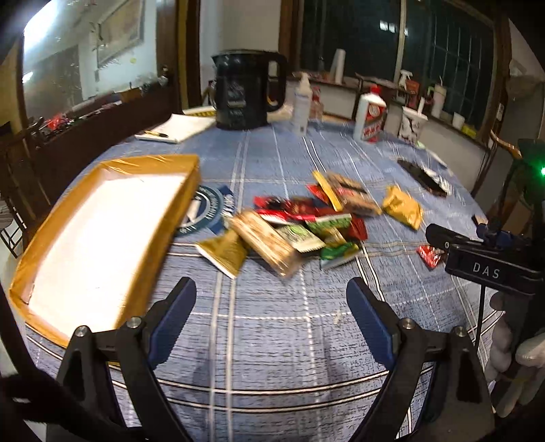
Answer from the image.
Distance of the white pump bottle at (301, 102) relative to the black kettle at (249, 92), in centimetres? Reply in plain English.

The distance separating the black kettle at (249, 92) and the white pump bottle at (301, 102) is roughly 14.0 centimetres.

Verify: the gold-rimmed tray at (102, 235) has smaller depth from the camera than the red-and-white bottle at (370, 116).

yes

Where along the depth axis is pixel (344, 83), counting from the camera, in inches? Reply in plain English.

From the viewpoint of this photo, pixel (344, 83) is 48.7 inches away.

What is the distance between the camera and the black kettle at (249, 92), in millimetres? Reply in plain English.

The black kettle at (249, 92) is at a depth of 466 millimetres.

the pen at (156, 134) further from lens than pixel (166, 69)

no

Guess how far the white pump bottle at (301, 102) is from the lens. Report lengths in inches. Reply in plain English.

The white pump bottle at (301, 102) appears at a camera distance of 18.0 inches.

